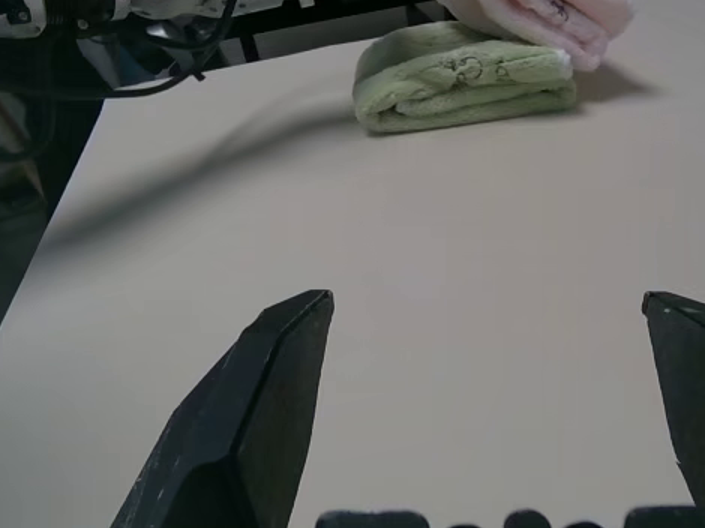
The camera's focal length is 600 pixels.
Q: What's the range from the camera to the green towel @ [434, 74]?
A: 449 mm or so.
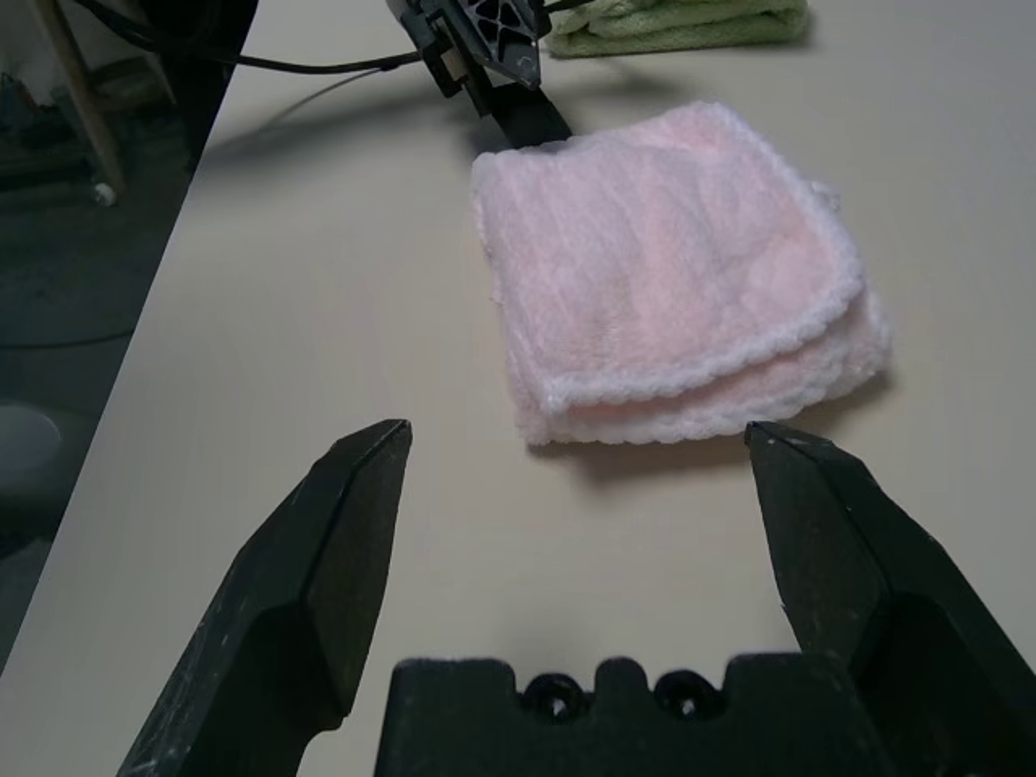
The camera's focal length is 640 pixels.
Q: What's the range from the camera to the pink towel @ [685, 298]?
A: 207 mm or so.
